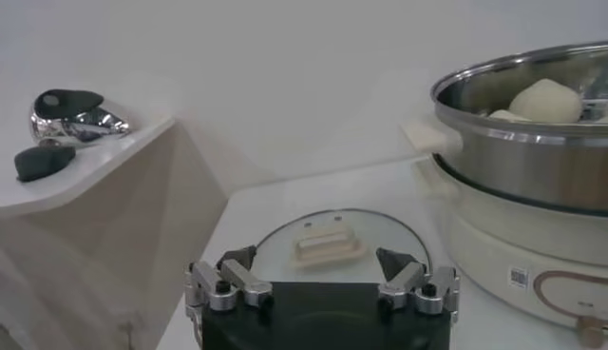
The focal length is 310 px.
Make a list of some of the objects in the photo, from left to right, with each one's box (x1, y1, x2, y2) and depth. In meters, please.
dark green object: [14, 146, 75, 182], 0.473 m
shiny chrome object: [29, 89, 131, 146], 0.591 m
dark green object: [34, 89, 104, 120], 0.595 m
white electric cooker: [157, 159, 588, 350], 0.345 m
glass pot lid: [251, 208, 432, 282], 0.450 m
white electric cooker: [413, 159, 608, 347], 0.285 m
shiny chrome object: [431, 42, 608, 216], 0.236 m
white steamed bun: [509, 79, 582, 123], 0.364 m

